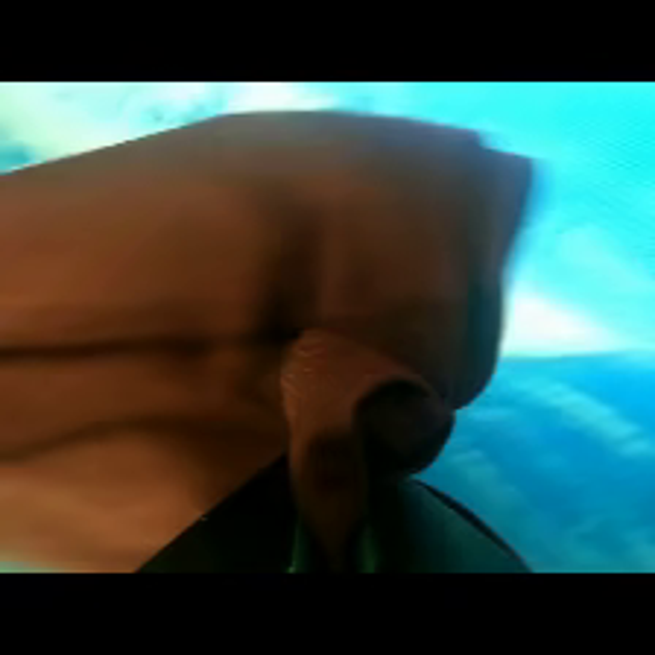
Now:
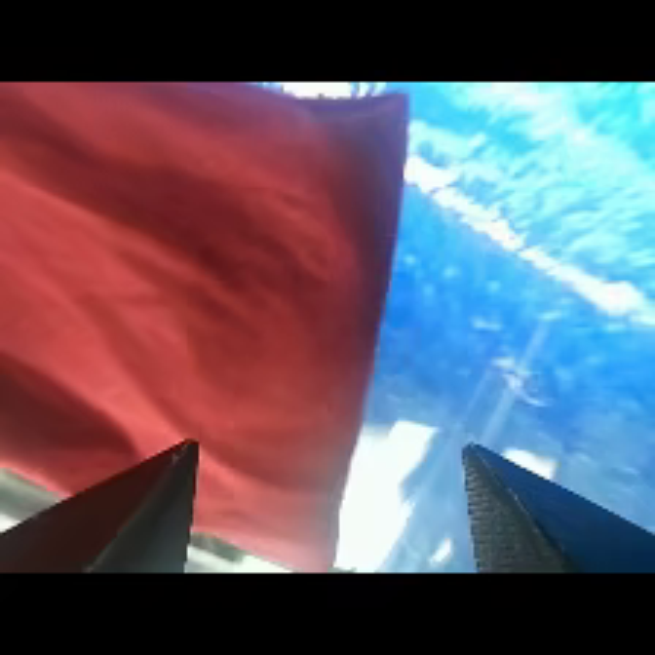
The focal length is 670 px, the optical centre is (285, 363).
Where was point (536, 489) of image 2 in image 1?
on the gripper
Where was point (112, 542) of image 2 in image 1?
on the gripper
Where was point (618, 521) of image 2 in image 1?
on the gripper
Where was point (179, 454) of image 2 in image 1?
on the gripper
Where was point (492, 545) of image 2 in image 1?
on the gripper
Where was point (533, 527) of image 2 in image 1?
on the gripper
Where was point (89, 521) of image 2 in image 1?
on the gripper
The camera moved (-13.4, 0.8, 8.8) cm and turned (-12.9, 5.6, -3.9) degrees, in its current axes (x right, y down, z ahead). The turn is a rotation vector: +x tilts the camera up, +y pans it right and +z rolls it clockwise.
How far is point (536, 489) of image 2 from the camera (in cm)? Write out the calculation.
Same point in image 1: it moves with the camera, so can't triangulate
Estimated depth ≈ 13.4 cm
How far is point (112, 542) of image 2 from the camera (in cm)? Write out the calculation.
Same point in image 1: it moves with the camera, so can't triangulate
Estimated depth ≈ 11.6 cm
